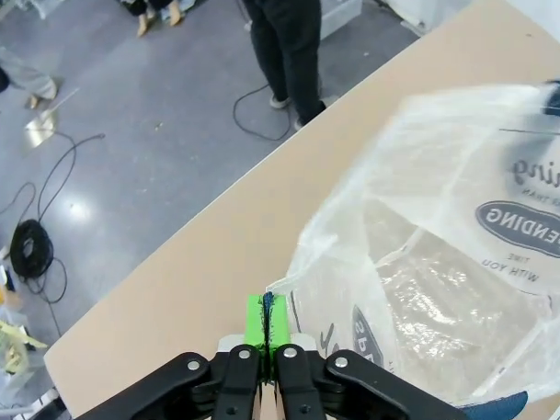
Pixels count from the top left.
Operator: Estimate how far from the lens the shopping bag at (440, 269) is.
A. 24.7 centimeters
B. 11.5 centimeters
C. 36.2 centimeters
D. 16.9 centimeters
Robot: C. 36.2 centimeters
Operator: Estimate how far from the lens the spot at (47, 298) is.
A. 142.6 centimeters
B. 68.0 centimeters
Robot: A. 142.6 centimeters
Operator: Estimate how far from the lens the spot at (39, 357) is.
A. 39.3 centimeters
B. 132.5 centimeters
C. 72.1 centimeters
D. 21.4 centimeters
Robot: B. 132.5 centimeters
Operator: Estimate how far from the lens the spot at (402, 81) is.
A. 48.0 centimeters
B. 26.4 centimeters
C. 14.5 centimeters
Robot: A. 48.0 centimeters
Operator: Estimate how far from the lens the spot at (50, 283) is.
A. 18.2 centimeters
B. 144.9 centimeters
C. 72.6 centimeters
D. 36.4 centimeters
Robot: B. 144.9 centimeters
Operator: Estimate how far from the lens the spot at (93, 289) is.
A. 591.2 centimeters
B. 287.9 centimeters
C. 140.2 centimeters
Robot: C. 140.2 centimeters
